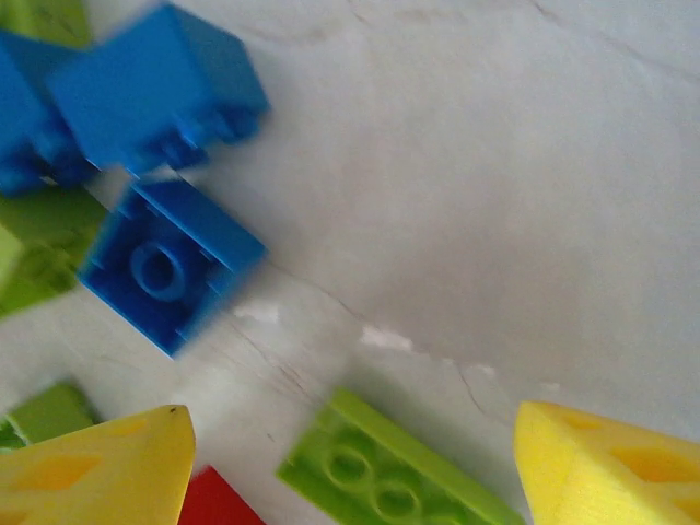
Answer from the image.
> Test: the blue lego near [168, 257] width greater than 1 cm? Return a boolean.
True
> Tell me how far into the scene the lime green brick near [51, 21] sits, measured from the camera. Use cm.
Approximately 10.3 cm.
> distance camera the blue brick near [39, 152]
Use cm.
Approximately 9.6 cm.
